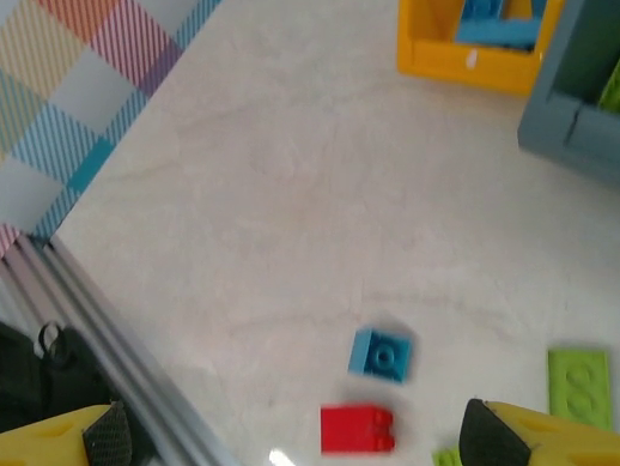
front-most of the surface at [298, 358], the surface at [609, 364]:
the surface at [609, 364]
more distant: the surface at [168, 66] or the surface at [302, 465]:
the surface at [168, 66]
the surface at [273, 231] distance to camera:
440 millimeters
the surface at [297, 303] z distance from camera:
398 millimeters
